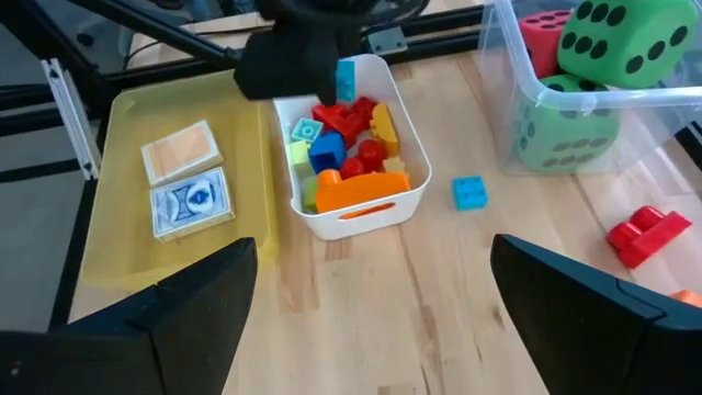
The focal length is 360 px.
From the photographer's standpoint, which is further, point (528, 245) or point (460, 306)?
point (460, 306)

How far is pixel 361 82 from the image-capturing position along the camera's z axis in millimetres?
458

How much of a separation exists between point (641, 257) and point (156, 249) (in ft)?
1.670

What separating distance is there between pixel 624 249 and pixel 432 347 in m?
0.214

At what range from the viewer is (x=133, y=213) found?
0.426 metres

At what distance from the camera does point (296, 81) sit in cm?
21.2

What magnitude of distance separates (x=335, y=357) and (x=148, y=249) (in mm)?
247

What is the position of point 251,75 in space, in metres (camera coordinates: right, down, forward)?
(-0.058, -0.071, 0.213)

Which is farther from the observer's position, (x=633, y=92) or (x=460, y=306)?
(x=460, y=306)

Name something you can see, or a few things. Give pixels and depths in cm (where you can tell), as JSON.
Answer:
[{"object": "pink-red die", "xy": [548, 34], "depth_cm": 38.9}, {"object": "clear tub", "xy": [516, 66]}]

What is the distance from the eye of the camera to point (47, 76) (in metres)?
0.446

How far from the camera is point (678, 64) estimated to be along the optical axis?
0.344 metres

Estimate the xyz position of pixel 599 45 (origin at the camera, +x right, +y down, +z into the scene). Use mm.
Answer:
(237, -141, 334)

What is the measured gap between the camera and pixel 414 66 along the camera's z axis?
52.5 centimetres

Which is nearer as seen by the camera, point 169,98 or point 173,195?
point 173,195

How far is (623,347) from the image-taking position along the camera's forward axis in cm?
6.3

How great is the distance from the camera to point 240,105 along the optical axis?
502 millimetres

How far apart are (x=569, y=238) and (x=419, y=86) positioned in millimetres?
273
